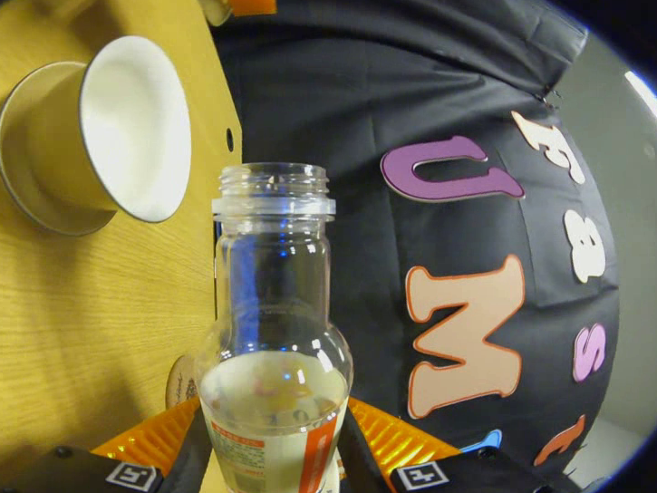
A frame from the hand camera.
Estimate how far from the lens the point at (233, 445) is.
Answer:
6.9 cm
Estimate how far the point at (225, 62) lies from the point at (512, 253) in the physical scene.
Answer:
95.9 cm
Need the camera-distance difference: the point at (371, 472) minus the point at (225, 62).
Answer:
-57.6 cm
